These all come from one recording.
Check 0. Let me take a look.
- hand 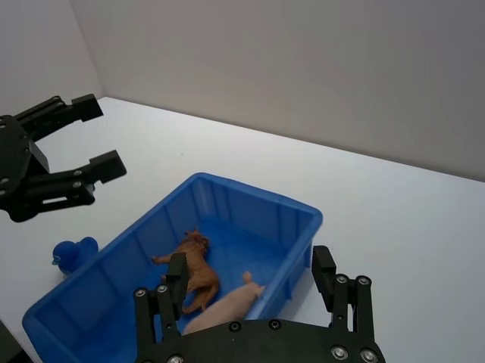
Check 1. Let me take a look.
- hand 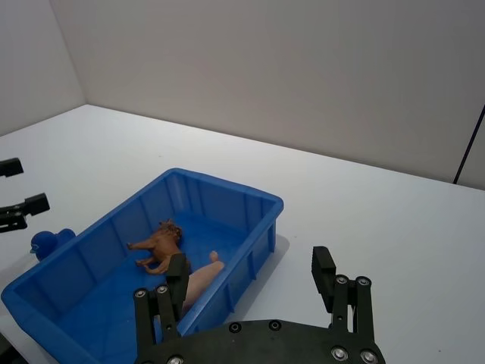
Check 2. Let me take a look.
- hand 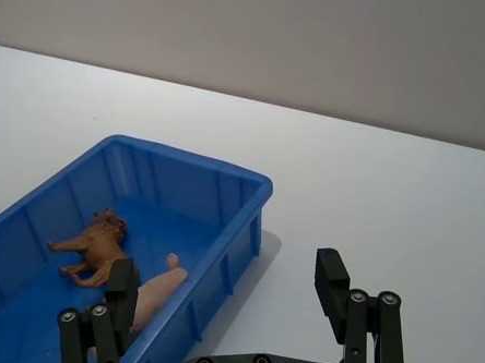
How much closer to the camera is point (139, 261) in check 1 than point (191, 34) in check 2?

23.6 cm.

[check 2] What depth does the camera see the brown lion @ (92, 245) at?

35.2 cm.

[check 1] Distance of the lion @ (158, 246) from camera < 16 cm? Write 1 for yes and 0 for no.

0

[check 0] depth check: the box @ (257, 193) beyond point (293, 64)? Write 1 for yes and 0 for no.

0

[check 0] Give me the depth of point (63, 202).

19.1 cm.

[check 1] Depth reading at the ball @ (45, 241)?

36.7 cm.

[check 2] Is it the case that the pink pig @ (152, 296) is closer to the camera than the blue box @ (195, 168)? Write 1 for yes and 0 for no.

1

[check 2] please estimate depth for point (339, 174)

46.4 cm.

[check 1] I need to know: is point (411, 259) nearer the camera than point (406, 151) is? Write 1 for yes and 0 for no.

1

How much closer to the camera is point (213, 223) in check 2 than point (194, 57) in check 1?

19.3 cm.

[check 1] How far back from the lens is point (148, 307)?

14.1 cm.

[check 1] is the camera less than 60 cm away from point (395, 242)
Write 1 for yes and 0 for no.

1

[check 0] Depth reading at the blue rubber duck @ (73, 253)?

35.4 cm.

